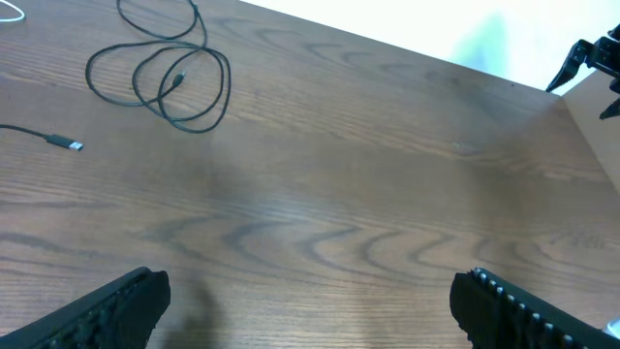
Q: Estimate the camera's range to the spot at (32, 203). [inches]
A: 15.2
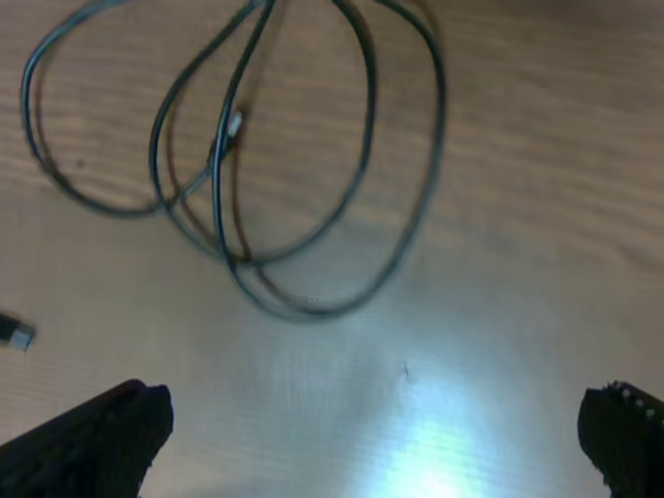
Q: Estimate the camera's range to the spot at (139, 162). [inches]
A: 12.1
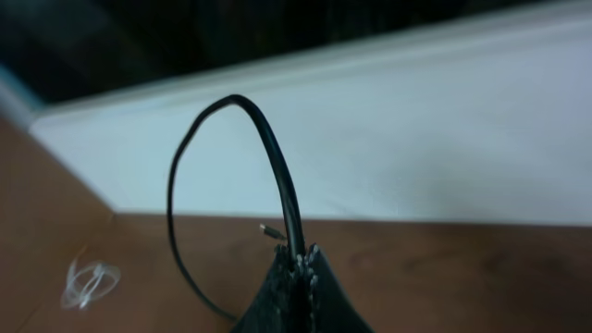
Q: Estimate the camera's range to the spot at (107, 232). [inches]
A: 36.4
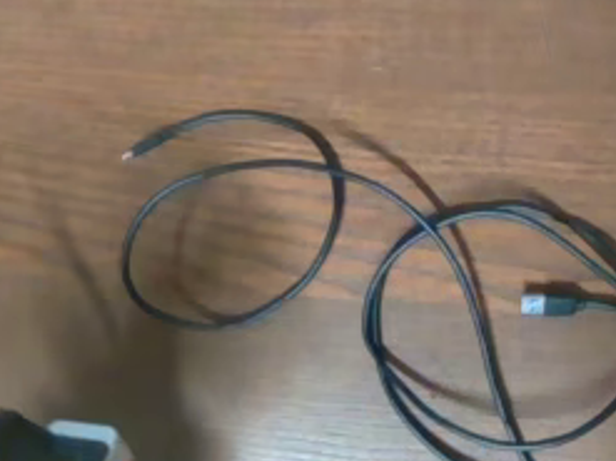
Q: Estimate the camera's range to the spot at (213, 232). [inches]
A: 19.8
